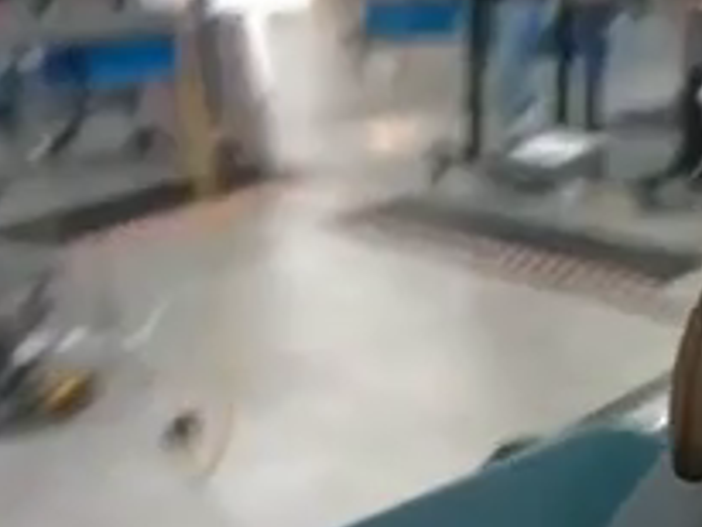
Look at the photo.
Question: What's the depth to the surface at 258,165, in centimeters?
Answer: About 507.6 cm.

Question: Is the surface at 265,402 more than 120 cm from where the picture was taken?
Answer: yes

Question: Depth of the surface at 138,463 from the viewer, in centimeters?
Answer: I'd estimate 255.8 cm.

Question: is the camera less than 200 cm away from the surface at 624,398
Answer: no

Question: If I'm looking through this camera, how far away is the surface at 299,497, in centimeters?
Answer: Approximately 236.4 cm.

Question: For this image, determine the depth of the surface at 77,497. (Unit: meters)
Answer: Around 2.444 m.

